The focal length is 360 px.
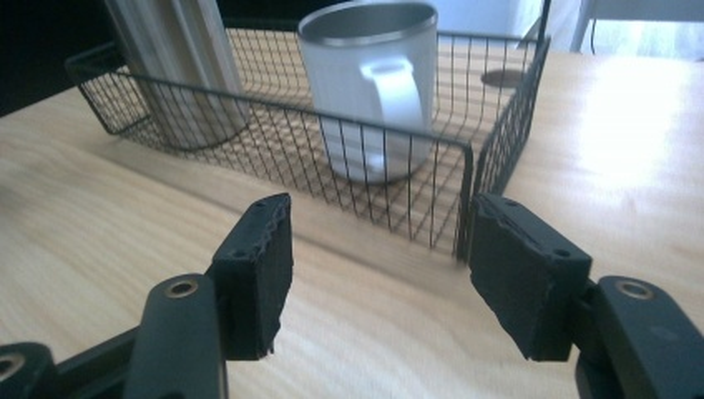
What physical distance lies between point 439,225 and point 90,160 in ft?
1.10

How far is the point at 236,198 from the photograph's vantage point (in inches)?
10.67

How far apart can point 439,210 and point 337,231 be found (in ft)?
0.22

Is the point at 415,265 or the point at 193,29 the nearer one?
the point at 415,265

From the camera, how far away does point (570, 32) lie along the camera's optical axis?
2.01m

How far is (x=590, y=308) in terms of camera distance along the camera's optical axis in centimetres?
6.5

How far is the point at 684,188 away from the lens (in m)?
0.22

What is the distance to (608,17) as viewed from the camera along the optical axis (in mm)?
1445

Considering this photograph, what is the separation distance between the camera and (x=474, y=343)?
16.6 cm

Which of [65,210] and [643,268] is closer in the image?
[643,268]

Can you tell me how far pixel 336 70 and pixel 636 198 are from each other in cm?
19.8

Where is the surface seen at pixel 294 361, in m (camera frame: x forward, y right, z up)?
(0.171, -0.027, -0.077)

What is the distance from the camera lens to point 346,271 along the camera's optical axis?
20.7 centimetres

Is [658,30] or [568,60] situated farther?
[658,30]

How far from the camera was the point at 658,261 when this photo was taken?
7.28 inches

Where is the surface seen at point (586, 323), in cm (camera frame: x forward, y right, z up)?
(6.6, 4.3, -2.3)

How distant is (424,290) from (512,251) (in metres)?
0.12

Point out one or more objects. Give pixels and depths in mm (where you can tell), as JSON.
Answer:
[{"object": "mug", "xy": [374, 92], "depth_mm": 194}, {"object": "canister", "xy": [178, 75]}]
